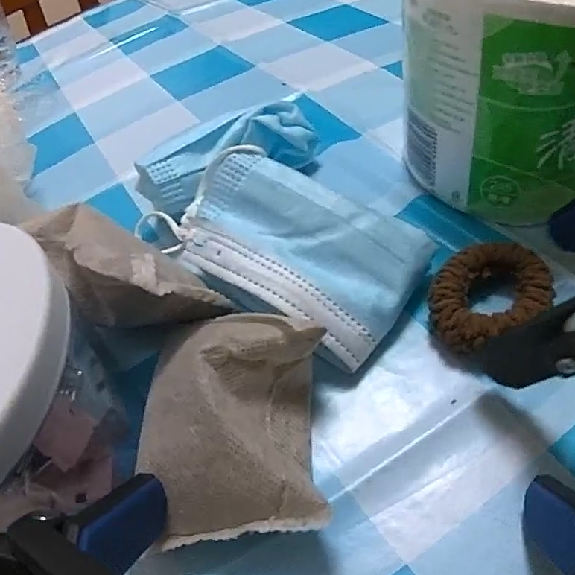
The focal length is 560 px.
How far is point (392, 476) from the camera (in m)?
0.160
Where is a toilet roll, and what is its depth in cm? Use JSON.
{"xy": [523, 34], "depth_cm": 14.8}
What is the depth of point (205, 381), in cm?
14.5
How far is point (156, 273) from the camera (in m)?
0.158
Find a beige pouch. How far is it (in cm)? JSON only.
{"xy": [226, 431], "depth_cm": 13.8}
